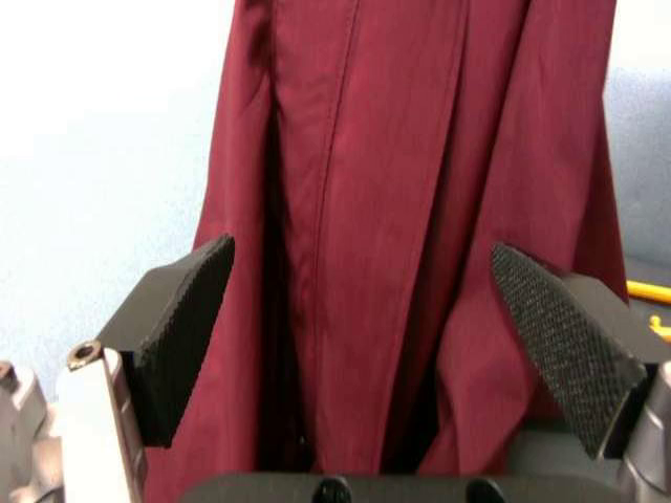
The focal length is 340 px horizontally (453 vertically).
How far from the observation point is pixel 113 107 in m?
0.435

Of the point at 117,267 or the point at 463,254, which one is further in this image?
the point at 117,267

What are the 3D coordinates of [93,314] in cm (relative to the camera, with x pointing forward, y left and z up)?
(45.4, 32.1, -6.1)

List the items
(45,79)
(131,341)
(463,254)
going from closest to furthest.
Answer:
(131,341) → (463,254) → (45,79)

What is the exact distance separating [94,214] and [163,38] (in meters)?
0.196

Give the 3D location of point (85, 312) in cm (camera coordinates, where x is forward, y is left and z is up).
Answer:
(45.0, 32.9, -5.8)

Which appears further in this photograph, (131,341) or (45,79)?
(45,79)

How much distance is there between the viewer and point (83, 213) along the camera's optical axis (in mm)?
435

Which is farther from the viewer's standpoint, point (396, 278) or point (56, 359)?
point (56, 359)

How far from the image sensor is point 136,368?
7.7 centimetres

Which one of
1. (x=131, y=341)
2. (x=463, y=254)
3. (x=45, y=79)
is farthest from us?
(x=45, y=79)

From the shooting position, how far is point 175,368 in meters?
0.089

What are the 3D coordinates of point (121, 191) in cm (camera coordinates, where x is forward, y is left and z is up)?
(45.0, 28.2, 6.3)

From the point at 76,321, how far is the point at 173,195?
17.5 cm

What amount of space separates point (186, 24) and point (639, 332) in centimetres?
53.3

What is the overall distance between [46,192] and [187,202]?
16.0 cm

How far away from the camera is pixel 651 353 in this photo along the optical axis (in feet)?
0.242

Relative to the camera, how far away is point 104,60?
0.428 m

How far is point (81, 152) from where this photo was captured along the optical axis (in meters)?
0.426

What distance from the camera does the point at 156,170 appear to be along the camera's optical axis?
0.465 m

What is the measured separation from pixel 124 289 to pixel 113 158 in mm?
132

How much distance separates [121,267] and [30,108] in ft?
0.560

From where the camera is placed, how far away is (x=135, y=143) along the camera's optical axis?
1.478 ft
